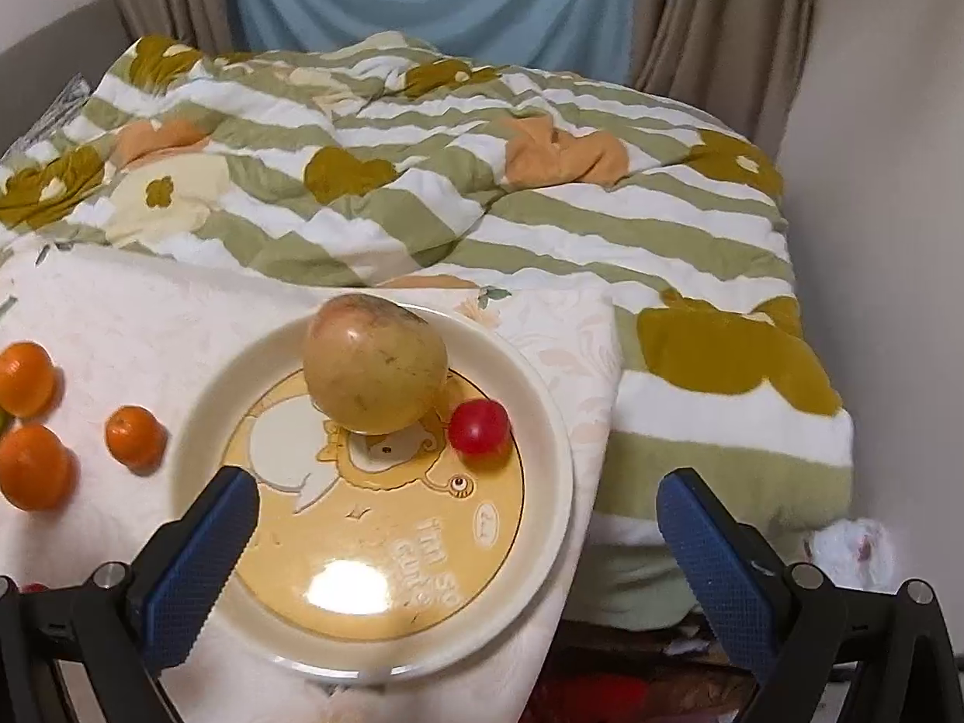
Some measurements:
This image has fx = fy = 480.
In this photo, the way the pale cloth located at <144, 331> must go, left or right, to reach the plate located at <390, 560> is right.
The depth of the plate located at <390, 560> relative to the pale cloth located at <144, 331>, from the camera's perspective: closer.
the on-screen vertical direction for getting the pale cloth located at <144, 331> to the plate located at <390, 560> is down
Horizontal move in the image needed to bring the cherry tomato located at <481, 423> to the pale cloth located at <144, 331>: left.
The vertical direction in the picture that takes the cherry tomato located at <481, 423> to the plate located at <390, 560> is down.
